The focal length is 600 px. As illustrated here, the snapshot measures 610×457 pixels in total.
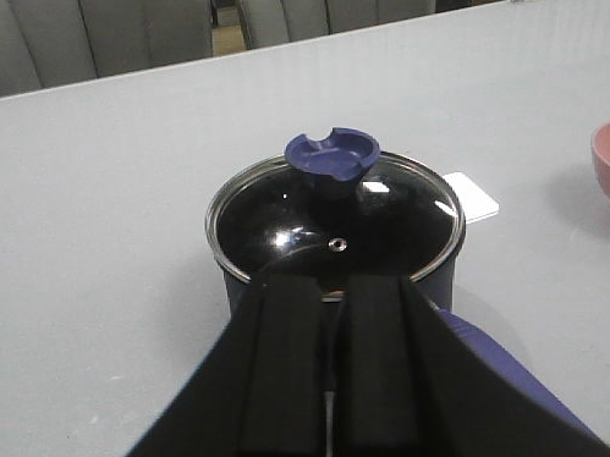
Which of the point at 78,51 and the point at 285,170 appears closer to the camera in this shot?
the point at 285,170

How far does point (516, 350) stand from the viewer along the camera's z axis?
16.23 inches

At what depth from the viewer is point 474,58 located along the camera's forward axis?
0.832 m

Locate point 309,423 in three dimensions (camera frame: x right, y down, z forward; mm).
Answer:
(1, 25, 80)

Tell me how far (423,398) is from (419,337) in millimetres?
11

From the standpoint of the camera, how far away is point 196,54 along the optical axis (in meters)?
1.265

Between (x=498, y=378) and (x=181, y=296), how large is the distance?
418 mm

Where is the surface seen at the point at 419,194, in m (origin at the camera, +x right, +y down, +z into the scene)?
(0.080, -0.023, 0.411)

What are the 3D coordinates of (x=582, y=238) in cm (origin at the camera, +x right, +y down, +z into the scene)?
(23.3, 0.9, 49.8)

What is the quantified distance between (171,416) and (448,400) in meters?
0.034

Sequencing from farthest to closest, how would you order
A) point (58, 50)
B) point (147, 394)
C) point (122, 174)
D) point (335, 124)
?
point (58, 50)
point (335, 124)
point (122, 174)
point (147, 394)

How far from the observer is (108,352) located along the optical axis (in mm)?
444

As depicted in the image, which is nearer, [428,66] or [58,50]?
[428,66]

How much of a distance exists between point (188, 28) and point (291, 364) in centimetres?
125.7

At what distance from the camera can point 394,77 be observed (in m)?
0.795

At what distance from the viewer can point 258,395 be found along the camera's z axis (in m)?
0.084

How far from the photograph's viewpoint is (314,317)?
0.100 meters

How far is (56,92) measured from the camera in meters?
0.824

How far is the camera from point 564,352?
40.8 centimetres

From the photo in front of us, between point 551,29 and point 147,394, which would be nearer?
point 147,394

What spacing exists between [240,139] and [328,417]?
0.615m

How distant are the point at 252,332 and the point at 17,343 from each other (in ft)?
1.367

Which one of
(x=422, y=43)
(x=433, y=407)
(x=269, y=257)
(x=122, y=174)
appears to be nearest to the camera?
(x=433, y=407)
